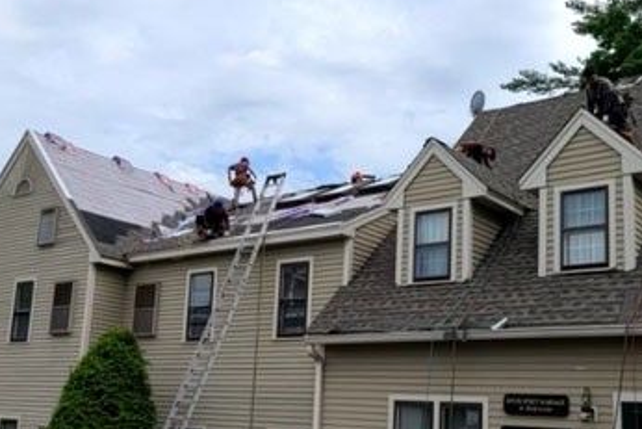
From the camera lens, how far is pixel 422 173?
14779 millimetres

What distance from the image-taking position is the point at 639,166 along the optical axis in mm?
12377

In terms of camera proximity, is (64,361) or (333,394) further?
(64,361)

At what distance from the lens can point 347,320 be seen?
560 inches

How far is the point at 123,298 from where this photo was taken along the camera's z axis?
18.8m

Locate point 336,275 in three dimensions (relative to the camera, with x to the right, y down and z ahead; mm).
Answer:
(289, 1135, 15395)

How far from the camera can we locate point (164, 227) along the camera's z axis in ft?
70.1

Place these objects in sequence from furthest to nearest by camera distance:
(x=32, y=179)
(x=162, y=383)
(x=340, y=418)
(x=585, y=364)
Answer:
(x=32, y=179)
(x=162, y=383)
(x=340, y=418)
(x=585, y=364)

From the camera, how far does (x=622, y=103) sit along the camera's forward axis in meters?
14.1

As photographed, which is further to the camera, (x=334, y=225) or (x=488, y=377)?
(x=334, y=225)

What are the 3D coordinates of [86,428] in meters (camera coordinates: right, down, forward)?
(-4.36, 3.97, 15.36)

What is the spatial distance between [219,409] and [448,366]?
5241 millimetres

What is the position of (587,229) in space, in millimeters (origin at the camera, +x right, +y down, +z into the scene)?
(4064, 232, 12778)

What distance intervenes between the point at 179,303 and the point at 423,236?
19.1ft

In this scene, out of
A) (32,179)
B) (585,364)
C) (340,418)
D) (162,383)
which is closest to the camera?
(585,364)

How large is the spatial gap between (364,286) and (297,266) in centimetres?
168

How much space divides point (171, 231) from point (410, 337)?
9.64m

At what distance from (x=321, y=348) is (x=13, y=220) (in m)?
10.3

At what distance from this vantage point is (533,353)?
12169mm

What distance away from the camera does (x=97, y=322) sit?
18.2 m

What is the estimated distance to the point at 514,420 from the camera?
1211 cm

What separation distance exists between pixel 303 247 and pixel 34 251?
7.72m
